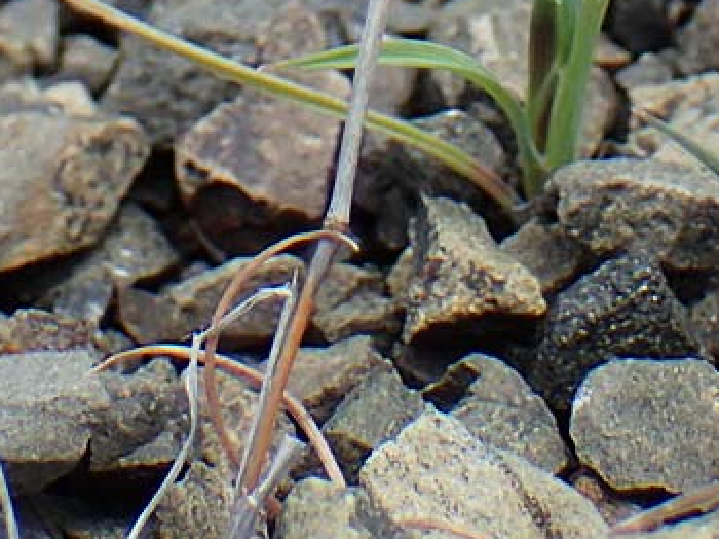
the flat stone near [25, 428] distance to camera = 175 mm.
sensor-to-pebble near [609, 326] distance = 182 mm.
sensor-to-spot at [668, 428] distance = 175 mm.
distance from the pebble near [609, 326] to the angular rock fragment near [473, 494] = 24 mm.
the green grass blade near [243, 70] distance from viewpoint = 188 mm.
